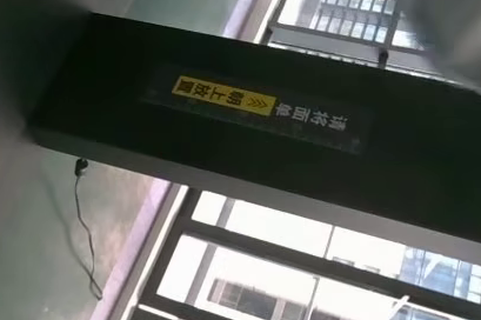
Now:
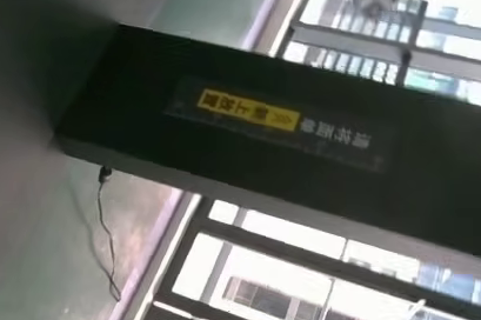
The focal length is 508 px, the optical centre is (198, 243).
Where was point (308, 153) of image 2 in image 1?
[287, 137]
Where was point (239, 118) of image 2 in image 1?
[214, 103]
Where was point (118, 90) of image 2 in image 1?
[92, 78]
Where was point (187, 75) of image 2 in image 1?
[161, 62]
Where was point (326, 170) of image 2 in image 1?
[305, 153]
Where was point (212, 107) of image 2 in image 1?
[187, 93]
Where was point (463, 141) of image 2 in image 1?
[442, 122]
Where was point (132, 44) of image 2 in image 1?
[105, 32]
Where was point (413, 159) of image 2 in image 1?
[392, 141]
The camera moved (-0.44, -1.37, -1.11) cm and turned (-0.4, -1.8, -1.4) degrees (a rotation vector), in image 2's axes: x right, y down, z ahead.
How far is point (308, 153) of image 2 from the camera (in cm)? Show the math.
Same point in image 1: (287, 137)
Lens distortion: small
Without the rotation = (287, 137) rotated by (0.4, 1.8, 1.4) degrees = (306, 135)
Parallax in y = 135 - 153 = -18 px
Pixels from centre = 135 - 243 = -108 px
Depth = (focal length * move down - pixels from centre * move ahead) / parallax = (508 * (-1.37) - (-108) * (-1.11)) / (-18) = (-695.96 - 119.88) / (-18) = -815.84 / (-18) = 45.3 cm
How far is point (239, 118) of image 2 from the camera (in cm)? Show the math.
Same point in image 1: (214, 103)
Lens distortion: small
Without the rotation = (214, 103) rotated by (0.4, 1.8, 1.4) degrees = (234, 100)
Parallax in y = 100 - 118 = -18 px
Pixels from centre = 100 - 243 = -143 px
Depth = (focal length * move down - pixels from centre * move ahead) / parallax = (508 * (-1.37) - (-143) * (-1.11)) / (-18) = (-695.96 - 158.73) / (-18) = -854.69 / (-18) = 47.5 cm
